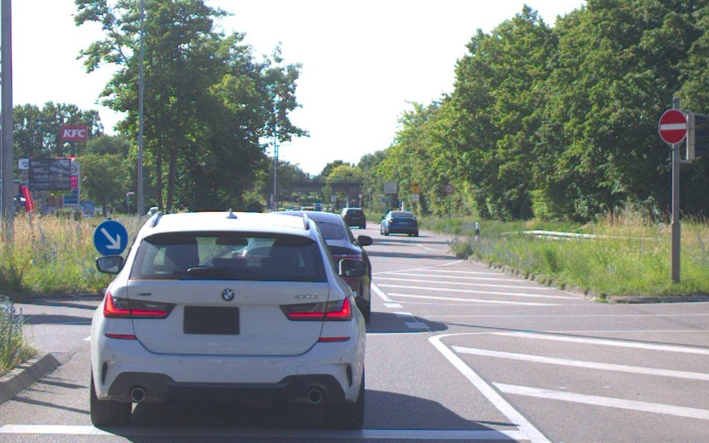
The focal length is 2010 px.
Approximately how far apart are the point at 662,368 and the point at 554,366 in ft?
3.41

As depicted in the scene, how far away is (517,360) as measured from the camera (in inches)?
788

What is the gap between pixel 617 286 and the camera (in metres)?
36.3

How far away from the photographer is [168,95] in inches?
2993

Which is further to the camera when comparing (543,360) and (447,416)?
(543,360)

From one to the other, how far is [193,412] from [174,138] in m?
64.2

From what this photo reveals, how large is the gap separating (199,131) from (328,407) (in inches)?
2485

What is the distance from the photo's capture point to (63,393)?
15.8 m

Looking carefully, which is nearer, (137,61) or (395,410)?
(395,410)

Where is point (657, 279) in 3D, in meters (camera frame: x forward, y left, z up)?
(34.58, -5.18, -0.98)

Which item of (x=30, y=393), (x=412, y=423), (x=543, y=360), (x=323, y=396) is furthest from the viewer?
(x=543, y=360)

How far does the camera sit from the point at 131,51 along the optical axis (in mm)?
76656

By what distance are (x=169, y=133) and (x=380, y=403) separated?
202ft

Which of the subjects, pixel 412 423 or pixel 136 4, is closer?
pixel 412 423

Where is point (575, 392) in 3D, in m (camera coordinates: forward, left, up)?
(16.59, -1.81, -1.40)

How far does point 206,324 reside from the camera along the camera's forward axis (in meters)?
12.3

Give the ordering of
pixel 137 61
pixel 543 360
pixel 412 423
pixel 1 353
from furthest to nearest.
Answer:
1. pixel 137 61
2. pixel 543 360
3. pixel 1 353
4. pixel 412 423

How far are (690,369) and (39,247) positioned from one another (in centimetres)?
1692

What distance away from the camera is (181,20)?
7509 cm

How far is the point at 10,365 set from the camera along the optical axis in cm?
1590

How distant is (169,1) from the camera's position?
249 ft

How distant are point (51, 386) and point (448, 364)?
4604mm

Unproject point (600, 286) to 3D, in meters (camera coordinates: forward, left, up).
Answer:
(37.28, -4.55, -1.19)
